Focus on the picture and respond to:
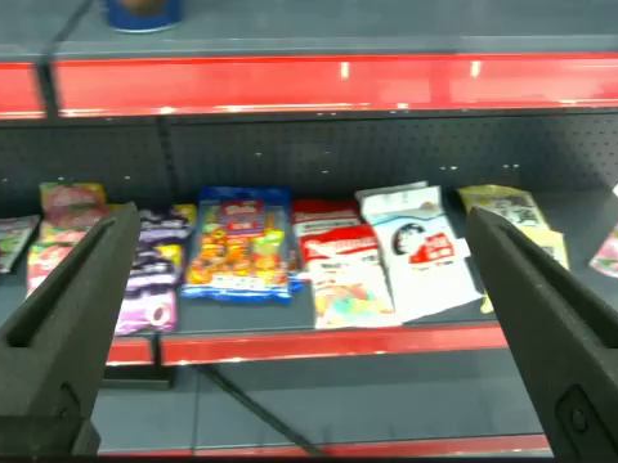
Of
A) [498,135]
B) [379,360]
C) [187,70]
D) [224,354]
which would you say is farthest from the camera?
[379,360]

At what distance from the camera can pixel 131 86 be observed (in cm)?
31.2

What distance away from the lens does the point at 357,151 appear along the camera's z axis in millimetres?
760

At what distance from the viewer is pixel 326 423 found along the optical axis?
0.915 m

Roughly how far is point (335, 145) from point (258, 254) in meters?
0.236

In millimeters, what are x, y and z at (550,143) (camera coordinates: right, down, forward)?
(433, -159, 801)

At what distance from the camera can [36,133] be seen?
0.652 metres

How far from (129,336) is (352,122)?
0.485m

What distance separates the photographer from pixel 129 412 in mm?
882

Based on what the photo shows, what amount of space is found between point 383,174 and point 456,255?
0.683 feet

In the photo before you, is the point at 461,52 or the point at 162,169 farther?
the point at 162,169

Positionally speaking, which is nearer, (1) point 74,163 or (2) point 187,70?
(2) point 187,70

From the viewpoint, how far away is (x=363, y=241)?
677mm

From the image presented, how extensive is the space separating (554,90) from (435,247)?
1.197 ft

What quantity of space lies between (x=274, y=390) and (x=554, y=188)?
719mm

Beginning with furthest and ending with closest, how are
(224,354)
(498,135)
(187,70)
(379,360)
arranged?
(379,360) > (498,135) > (224,354) > (187,70)

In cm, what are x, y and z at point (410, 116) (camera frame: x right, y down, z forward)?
(16.6, -19.1, 72.2)

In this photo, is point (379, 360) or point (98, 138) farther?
point (379, 360)

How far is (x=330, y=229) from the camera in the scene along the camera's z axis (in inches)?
28.13

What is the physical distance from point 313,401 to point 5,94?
83.4cm

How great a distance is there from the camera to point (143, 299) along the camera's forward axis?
0.614 meters

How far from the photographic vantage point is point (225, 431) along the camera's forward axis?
0.880 meters

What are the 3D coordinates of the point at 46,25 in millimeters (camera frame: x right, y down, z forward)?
(-220, -174, 338)
